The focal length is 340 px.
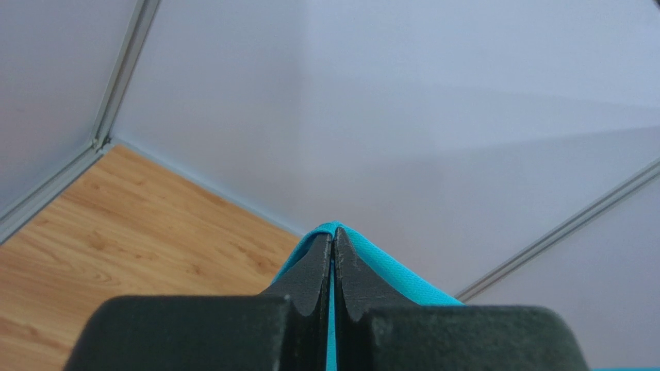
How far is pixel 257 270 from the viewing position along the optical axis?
79.8 cm

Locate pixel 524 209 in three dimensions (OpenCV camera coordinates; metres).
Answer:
(0.545, 0.059, 0.956)

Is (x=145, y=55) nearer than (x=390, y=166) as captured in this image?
Yes

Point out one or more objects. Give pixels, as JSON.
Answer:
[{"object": "teal cloth", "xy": [388, 270]}]

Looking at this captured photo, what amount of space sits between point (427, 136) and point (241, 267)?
1.788ft

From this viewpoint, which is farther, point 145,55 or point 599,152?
point 599,152

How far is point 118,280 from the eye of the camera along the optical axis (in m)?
0.59

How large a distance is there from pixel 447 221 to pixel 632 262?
19.55 inches

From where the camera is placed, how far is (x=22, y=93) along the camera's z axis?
0.45m

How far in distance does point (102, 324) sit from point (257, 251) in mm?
843

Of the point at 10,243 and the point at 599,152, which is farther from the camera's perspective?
the point at 599,152

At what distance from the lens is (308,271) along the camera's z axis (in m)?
0.09

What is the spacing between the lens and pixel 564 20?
671 millimetres

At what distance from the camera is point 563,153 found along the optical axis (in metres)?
0.85

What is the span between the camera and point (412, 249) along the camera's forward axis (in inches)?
41.21

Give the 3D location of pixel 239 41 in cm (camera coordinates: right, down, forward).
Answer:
(-19.8, -30.6, 69.3)

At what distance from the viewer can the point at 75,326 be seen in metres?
0.51

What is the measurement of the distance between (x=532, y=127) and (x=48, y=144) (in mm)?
1023
